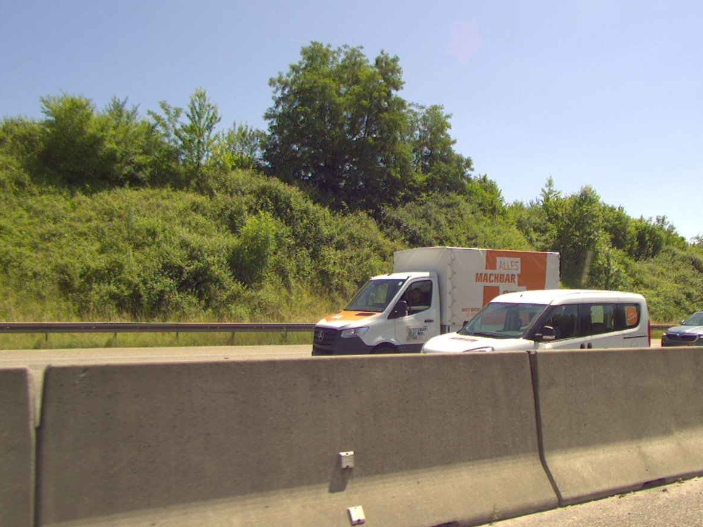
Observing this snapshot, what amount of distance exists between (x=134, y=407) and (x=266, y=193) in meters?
30.0

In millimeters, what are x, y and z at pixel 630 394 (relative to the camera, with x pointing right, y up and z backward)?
(2546, -1144, -5260)

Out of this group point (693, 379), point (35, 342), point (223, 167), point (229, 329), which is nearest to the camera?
point (693, 379)

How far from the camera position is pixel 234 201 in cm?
3093

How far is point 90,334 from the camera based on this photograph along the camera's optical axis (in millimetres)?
19023

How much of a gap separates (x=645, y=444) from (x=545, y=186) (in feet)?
144

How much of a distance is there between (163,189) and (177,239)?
746cm

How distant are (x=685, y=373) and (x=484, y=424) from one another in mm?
2683

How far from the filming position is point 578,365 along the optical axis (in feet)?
16.2

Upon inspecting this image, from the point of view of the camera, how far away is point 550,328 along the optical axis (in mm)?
9516

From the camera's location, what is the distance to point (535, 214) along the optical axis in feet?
144

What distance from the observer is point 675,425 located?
547 centimetres

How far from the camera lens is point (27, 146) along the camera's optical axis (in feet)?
106

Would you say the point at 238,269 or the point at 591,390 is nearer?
the point at 591,390

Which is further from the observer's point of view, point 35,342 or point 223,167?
point 223,167

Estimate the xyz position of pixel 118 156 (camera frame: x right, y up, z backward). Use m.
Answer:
(-12.79, 5.60, -33.01)

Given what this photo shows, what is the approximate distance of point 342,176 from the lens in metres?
41.8

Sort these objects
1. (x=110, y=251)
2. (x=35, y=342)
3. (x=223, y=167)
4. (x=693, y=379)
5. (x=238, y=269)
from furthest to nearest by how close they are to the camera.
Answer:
(x=223, y=167), (x=238, y=269), (x=110, y=251), (x=35, y=342), (x=693, y=379)

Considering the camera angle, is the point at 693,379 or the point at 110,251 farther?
the point at 110,251

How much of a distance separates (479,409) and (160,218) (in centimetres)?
2512

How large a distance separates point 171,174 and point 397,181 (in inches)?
545

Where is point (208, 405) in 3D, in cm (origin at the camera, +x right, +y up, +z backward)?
(-83, -79, -338)

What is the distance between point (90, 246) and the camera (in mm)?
24671
